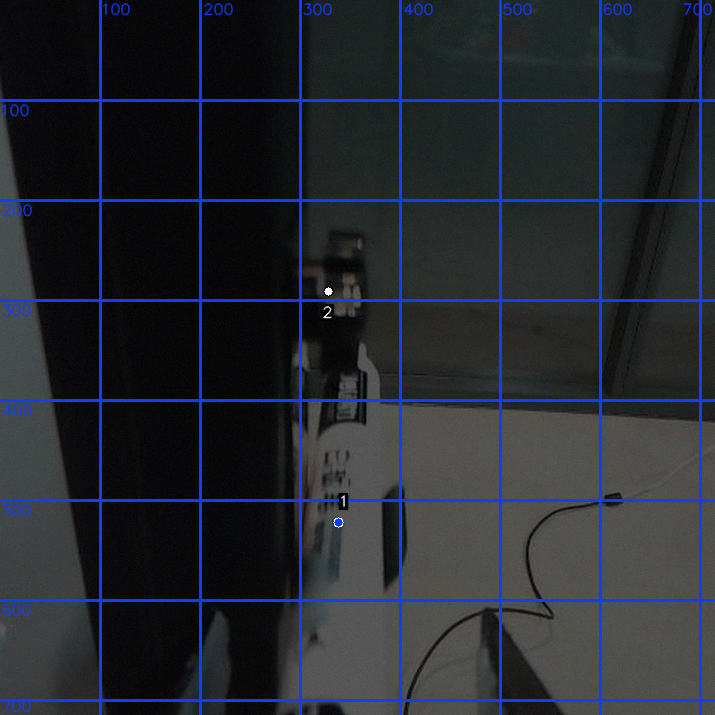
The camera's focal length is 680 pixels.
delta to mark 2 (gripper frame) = 0.2 inches to the left, 1.5 inches up, 1.0 inches forward.
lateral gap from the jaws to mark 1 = 0.2 inches to the left.
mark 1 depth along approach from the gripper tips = 1.0 inches.
